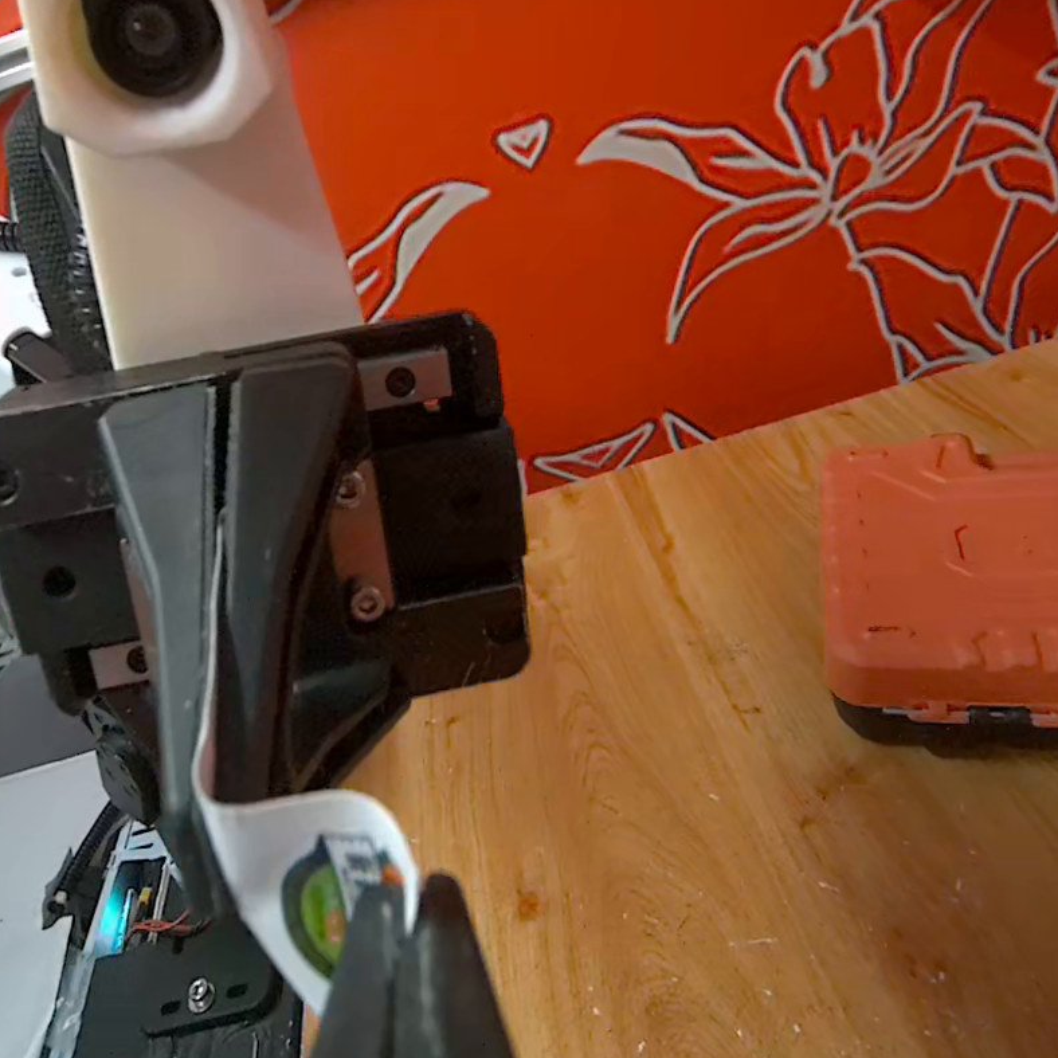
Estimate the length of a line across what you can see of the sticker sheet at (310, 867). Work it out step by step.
True span ~ 2.0 cm
Edges: (240, 919), (389, 810)
Apparent span = sqrt((389 - 240)**2 + (919 - 810)**2) = 185 px
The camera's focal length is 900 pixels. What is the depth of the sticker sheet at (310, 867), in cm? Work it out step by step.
Depth = focal length * true span / apparent span = 900 * 2.0 / 185 = 9.7 cm
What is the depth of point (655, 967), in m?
0.407
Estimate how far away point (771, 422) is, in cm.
81.3
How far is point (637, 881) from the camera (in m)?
0.445
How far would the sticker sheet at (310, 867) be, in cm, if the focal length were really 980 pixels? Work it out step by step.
Depth = focal length * true span / apparent span = 980 * 2.0 / 185 = 10.6 cm
